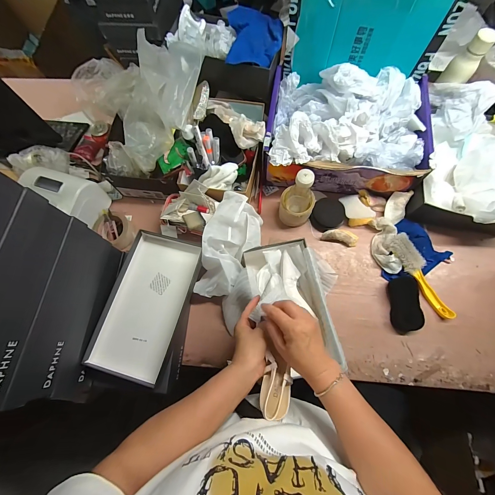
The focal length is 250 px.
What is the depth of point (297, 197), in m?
0.59
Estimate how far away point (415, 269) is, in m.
0.61
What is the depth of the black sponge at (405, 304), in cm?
62.2
